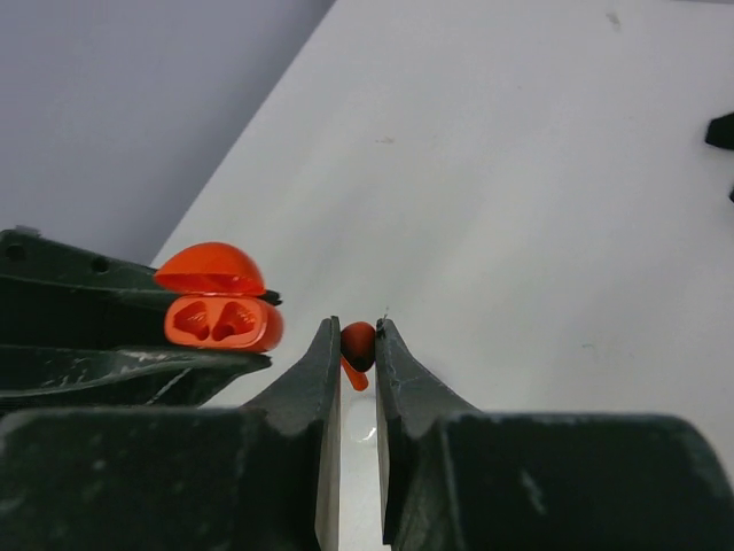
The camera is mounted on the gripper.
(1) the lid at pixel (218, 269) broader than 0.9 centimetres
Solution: yes
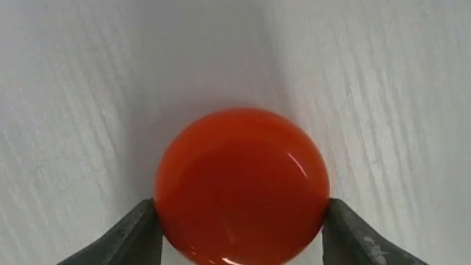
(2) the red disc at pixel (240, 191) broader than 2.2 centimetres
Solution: yes
